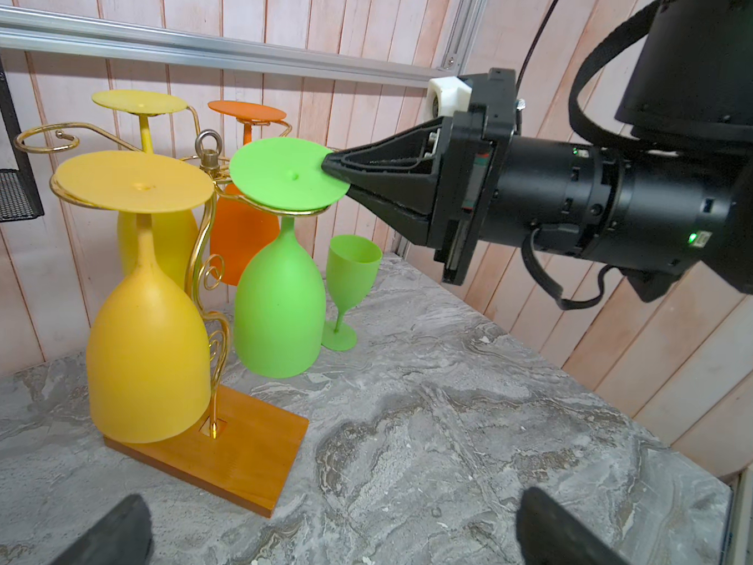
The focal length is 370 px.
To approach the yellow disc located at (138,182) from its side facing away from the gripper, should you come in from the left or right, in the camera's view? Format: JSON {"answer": "left"}
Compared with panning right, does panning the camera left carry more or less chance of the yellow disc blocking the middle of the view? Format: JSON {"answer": "more"}
